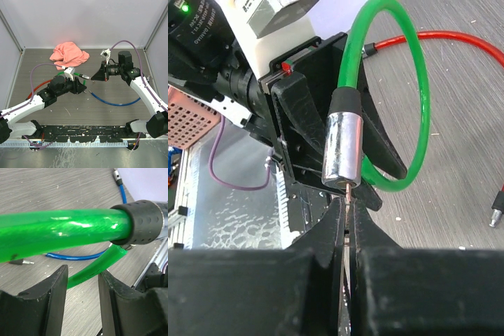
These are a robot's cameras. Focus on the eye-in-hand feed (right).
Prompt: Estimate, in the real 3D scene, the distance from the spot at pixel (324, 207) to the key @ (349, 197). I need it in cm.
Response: 39.9 cm

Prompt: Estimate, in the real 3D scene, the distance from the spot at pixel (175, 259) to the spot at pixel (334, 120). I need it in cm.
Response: 13.1 cm

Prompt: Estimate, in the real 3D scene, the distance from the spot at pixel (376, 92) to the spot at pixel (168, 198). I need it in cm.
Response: 84.0 cm

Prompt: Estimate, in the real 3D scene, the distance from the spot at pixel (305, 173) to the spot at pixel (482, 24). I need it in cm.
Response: 44.1 cm

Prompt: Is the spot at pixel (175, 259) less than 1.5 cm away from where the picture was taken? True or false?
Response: False

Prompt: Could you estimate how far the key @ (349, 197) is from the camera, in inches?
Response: 5.5 in

